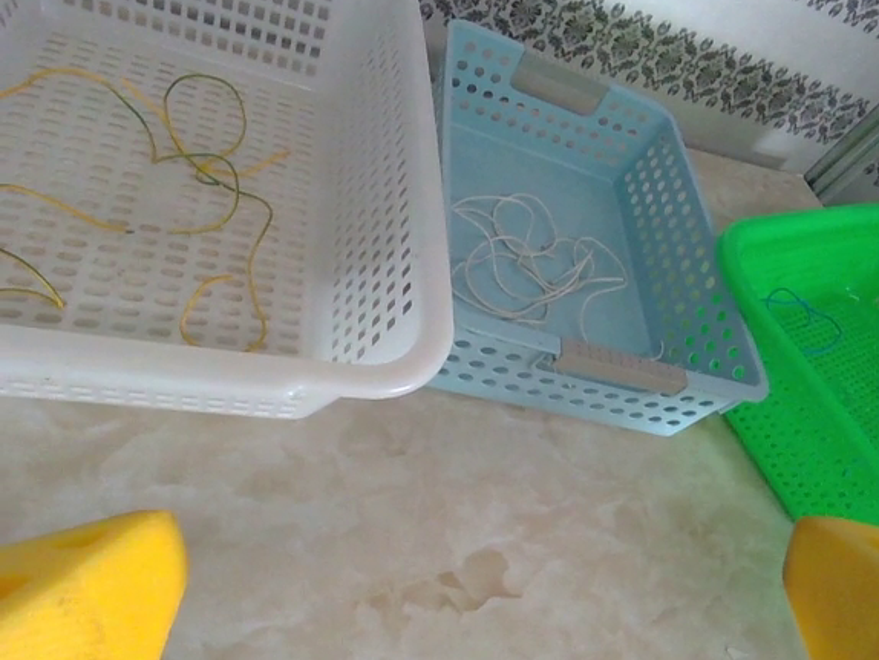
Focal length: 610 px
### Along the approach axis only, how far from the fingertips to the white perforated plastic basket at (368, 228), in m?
0.248 metres

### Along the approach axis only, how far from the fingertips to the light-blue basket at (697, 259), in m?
0.343 metres

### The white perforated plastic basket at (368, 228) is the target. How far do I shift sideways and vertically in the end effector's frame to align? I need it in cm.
6.3 centimetres to the left, then 2.5 centimetres down

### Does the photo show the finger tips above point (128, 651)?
yes

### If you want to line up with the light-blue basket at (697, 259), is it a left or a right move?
right

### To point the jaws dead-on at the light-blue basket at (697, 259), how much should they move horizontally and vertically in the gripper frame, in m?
0.154 metres to the right, then 0.076 metres down

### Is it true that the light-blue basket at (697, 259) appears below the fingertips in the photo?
no

